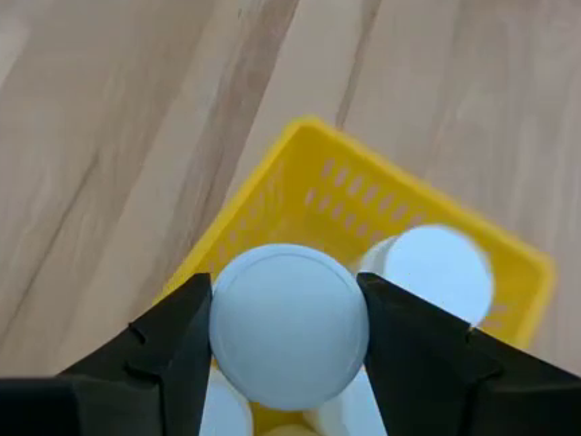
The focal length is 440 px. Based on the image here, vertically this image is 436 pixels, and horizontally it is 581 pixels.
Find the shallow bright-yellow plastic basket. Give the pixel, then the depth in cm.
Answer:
[346,187], 18.9 cm

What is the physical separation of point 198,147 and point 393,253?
126 millimetres

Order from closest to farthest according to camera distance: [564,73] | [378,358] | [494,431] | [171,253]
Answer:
[494,431] < [378,358] < [171,253] < [564,73]

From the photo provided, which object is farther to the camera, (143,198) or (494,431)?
(143,198)

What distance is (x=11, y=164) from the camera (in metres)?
0.211

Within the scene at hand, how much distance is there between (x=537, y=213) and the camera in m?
0.240

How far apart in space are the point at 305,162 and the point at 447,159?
9.8cm

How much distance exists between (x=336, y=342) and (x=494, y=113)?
8.17 inches

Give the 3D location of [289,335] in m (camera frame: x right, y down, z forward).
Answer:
(0.000, 0.026, 0.096)

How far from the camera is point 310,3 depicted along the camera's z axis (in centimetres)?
26.5

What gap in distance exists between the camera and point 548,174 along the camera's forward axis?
248 mm

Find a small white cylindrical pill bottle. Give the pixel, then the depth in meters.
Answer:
(289, 324), 0.096 meters

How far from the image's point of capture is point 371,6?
269 millimetres

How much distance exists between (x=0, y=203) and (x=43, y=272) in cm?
4.4

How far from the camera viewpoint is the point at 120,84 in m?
0.233

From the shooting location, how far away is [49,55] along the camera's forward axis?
0.233m

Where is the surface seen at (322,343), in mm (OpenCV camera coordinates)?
(7, 27, 96)

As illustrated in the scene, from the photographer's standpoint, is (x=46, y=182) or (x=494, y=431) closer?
(x=494, y=431)

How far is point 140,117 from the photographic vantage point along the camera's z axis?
0.749ft
